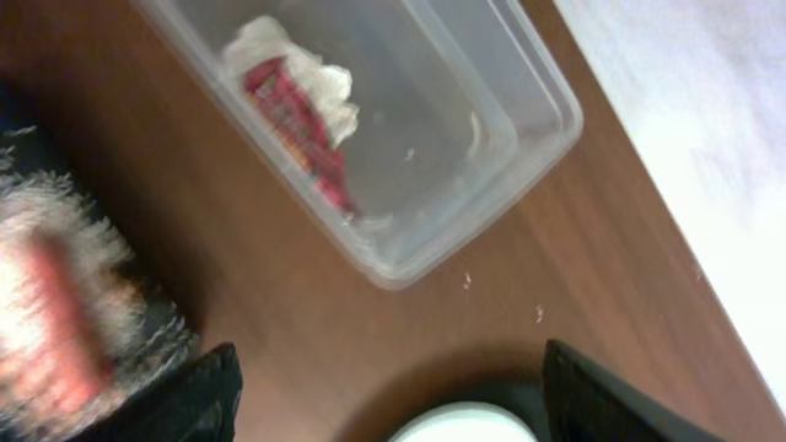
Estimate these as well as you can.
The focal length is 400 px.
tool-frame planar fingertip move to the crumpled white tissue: 8 centimeters to the left / 4 centimeters up
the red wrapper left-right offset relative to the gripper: 8 centimeters to the left
